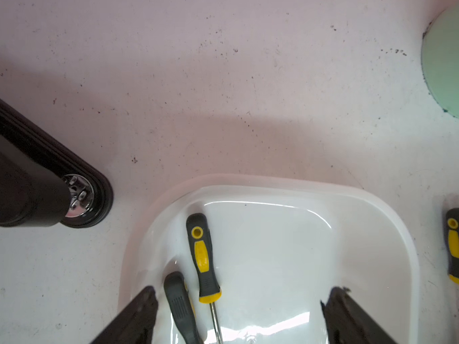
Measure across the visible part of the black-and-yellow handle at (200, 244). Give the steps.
True span ≈ 6.3 cm
Edges: (195, 213), (211, 302)
Span in the image = sqrt((211 - 195)^2 + (302 - 213)^2) = 90 px
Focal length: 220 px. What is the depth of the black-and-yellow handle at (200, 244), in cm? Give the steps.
Depth = focal length * true span / span in the image = 220 * 6.3 / 90 = 15.4 cm
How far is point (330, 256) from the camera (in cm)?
18.9
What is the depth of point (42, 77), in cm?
17.0
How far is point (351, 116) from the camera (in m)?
0.198
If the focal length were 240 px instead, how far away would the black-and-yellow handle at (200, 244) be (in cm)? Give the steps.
Depth = focal length * true span / span in the image = 240 * 6.3 / 90 = 16.8 cm
